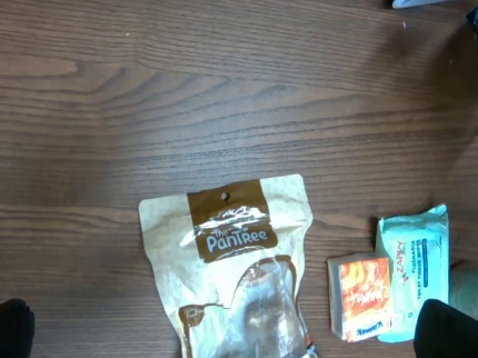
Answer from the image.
forward fingertip travel left to the snack packet at [225, 231]	19.3 cm.
the snack packet at [225, 231] lateral position vs fingertips	Right 0.7 cm.
